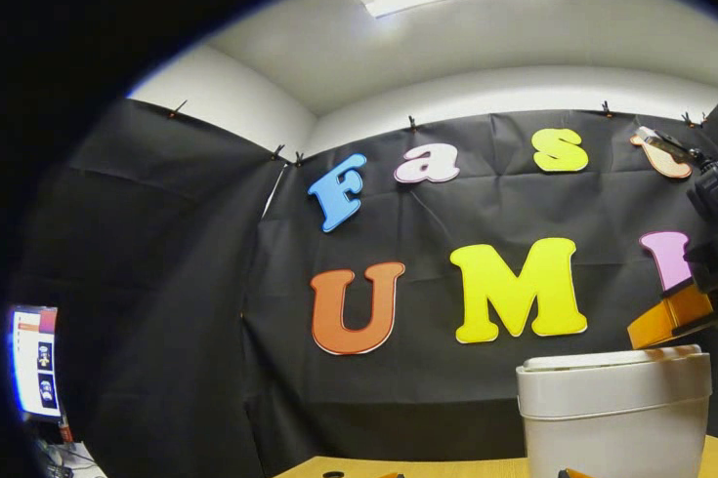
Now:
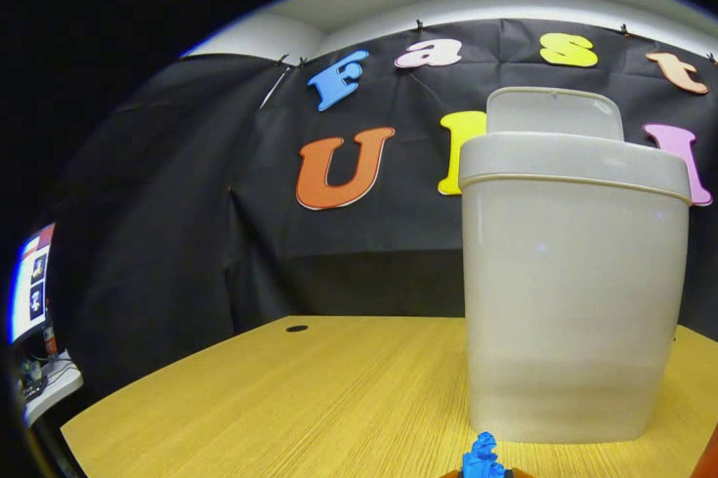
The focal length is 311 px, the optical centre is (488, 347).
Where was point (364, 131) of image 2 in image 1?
[374, 265]
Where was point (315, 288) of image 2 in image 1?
[342, 434]
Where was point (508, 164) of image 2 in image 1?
[570, 406]
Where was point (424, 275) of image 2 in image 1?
[449, 423]
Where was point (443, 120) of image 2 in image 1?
[452, 256]
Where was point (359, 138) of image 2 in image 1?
[369, 273]
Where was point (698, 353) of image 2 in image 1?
[713, 462]
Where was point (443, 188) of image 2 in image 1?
[460, 337]
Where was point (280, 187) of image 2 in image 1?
[296, 323]
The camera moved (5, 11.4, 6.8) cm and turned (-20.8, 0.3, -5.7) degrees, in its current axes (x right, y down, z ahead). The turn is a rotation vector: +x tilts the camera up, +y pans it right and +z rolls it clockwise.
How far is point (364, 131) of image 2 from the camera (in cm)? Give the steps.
Same point in image 1: (374, 265)
Lens distortion: too large to triangulate
Depth by eye ≈ 61.0 cm
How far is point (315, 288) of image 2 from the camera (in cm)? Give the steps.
Same point in image 1: (342, 434)
Lens distortion: too large to triangulate
Depth by eye ≈ 72.3 cm
